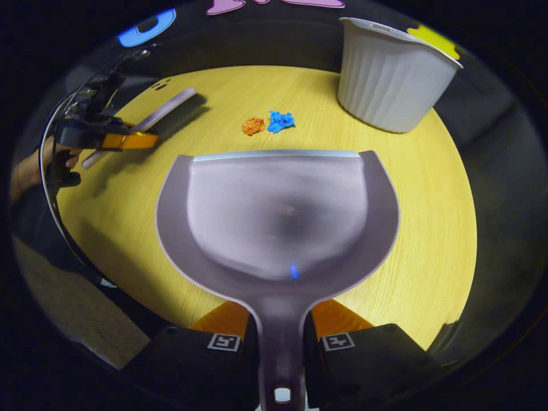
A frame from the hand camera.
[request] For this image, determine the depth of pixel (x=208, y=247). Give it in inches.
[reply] Estimated at 6.4 inches.
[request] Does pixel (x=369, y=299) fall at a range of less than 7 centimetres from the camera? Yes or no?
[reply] No.
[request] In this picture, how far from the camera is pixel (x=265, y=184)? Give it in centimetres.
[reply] 18.0 centimetres or so.
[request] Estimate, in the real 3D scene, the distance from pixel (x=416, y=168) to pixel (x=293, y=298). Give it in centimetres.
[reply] Around 30.2 centimetres.
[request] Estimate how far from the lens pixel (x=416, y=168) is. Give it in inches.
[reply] Roughly 9.4 inches from the viewpoint.
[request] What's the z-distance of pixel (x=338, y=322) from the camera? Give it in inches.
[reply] Approximately 3.2 inches.
